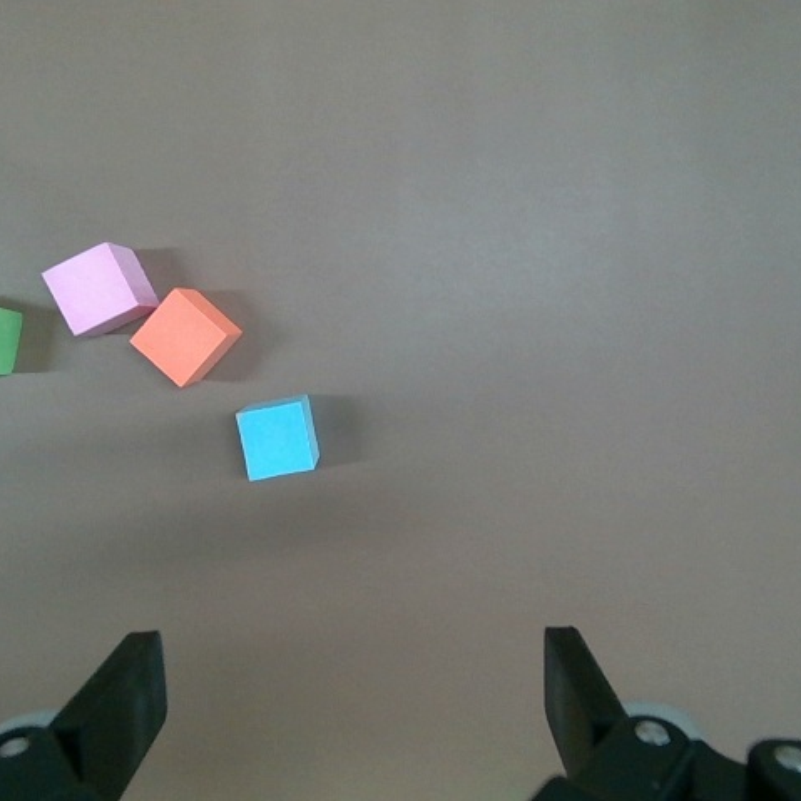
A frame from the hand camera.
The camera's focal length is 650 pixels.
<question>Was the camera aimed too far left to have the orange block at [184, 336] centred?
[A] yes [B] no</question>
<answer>B</answer>
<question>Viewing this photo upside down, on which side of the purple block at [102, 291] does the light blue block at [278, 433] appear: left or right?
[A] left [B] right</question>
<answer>A</answer>
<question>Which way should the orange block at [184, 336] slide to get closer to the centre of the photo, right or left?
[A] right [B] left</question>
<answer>A</answer>
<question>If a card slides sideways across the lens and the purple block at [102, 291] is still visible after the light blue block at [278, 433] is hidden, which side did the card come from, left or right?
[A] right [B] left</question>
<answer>A</answer>
